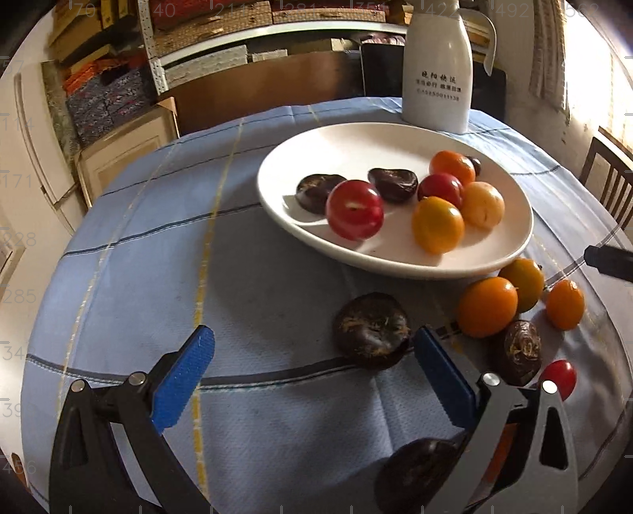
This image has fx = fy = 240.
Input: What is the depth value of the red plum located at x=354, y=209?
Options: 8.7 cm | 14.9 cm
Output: 14.9 cm
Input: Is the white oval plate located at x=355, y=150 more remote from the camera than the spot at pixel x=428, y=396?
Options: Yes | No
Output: Yes
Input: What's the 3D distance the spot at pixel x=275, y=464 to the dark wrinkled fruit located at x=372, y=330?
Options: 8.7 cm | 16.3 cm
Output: 8.7 cm
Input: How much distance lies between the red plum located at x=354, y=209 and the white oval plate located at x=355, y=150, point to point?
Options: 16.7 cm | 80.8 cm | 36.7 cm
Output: 16.7 cm
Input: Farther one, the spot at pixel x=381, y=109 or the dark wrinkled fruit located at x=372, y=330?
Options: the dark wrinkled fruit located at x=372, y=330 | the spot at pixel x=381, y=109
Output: the spot at pixel x=381, y=109
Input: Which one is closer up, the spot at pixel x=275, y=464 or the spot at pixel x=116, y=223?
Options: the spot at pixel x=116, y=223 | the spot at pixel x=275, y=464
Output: the spot at pixel x=275, y=464
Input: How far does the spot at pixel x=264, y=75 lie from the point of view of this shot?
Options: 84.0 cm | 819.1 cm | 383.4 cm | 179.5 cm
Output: 84.0 cm
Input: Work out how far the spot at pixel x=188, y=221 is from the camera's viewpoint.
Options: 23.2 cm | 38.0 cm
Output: 23.2 cm
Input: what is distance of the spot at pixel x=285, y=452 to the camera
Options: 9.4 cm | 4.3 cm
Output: 9.4 cm
